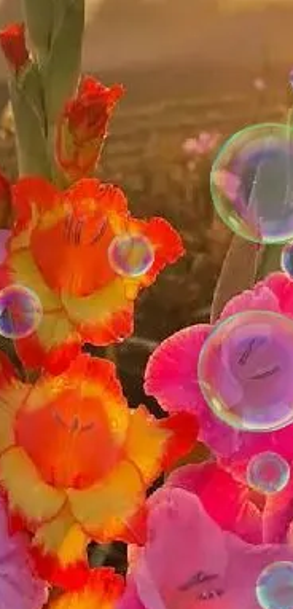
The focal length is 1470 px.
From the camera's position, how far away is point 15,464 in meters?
0.49

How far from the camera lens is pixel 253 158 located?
1.84 feet

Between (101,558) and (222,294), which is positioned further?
(101,558)

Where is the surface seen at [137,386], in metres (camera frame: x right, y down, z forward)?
(-0.01, 0.09, 1.67)

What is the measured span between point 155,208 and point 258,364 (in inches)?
79.4

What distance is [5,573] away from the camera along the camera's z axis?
0.48 meters

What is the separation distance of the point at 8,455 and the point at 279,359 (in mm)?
96

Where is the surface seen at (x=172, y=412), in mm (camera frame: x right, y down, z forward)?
(9, 36, 504)

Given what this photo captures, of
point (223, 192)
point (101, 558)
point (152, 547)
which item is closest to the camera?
point (152, 547)

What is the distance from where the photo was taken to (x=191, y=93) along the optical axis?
3796mm

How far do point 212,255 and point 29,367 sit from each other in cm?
152

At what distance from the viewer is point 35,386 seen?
1.60ft

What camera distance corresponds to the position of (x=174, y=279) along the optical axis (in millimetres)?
1960

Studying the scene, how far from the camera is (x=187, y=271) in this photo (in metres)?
2.06

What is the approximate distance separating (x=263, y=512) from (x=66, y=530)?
68 millimetres

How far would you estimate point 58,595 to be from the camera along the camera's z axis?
507mm

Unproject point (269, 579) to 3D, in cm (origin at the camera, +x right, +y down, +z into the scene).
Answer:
(4, 9, 48)

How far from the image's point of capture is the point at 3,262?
0.49 metres

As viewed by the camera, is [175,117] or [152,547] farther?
[175,117]

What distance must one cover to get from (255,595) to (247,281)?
0.12 m

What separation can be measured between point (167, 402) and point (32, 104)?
111 millimetres

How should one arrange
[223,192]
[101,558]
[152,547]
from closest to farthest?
1. [152,547]
2. [223,192]
3. [101,558]

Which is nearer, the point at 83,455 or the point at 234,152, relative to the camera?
the point at 83,455
